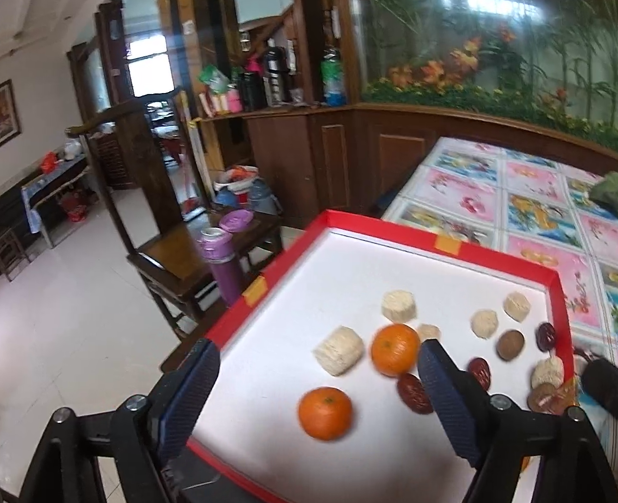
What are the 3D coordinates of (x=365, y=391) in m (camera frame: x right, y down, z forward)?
(0.037, 0.091, 0.174)

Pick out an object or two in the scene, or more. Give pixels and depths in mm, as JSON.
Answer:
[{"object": "wooden chair", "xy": [178, 268], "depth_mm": 771}, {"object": "red-rimmed white tray", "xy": [435, 237], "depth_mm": 263}, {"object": "red date", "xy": [413, 392], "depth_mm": 156}]

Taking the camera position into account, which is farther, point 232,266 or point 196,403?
point 232,266

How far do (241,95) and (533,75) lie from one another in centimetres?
146.0

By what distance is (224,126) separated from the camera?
1.82 meters

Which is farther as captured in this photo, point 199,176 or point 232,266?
point 199,176

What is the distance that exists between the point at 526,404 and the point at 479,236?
0.22 m

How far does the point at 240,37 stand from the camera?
5.331 ft

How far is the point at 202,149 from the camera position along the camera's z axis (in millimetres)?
1862

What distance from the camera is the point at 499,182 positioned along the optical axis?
428 mm

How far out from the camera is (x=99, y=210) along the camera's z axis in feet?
9.07

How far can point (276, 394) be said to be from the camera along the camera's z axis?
0.585ft

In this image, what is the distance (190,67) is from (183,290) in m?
1.63

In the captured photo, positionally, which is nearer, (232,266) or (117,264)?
(232,266)

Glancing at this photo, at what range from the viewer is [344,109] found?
129.5cm

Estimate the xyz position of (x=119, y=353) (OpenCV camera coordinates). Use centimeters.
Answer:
(-87.4, 45.8, 108.9)

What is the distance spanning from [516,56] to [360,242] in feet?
4.19

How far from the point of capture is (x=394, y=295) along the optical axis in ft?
0.72
